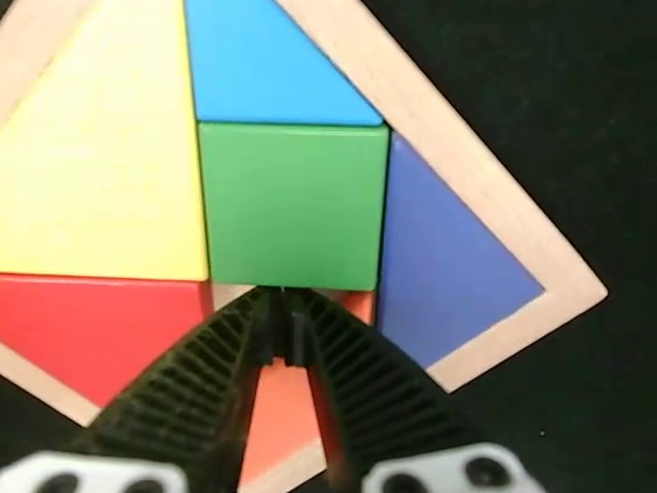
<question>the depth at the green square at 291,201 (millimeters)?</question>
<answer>115 mm, roughly.</answer>
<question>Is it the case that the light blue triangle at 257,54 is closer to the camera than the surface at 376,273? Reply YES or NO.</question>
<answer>YES</answer>
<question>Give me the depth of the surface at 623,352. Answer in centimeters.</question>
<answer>Roughly 13.7 cm from the viewpoint.</answer>
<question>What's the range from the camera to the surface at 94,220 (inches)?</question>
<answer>It's roughly 4.6 in from the lens.</answer>
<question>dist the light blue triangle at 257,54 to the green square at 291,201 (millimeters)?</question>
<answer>Somewhere around 32 mm.</answer>
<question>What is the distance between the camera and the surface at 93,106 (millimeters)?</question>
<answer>About 105 mm from the camera.</answer>
